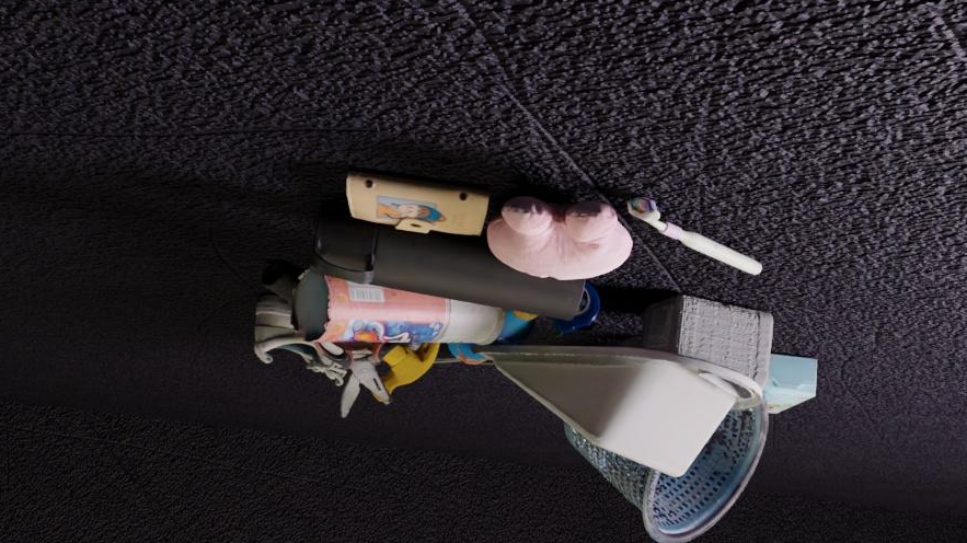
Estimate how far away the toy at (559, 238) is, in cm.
81.5
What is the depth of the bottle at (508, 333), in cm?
112.3
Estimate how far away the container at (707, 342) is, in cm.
107.9
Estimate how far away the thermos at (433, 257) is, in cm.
90.1
